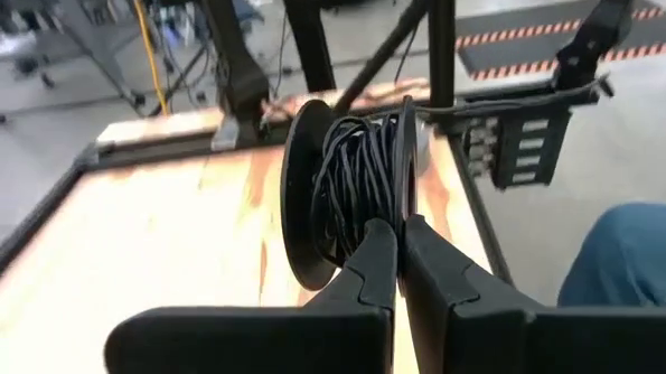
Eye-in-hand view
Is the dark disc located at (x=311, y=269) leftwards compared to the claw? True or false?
True
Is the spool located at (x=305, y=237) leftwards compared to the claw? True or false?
True
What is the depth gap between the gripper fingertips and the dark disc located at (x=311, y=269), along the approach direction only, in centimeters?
1.3
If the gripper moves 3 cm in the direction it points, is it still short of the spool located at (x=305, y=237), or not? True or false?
False
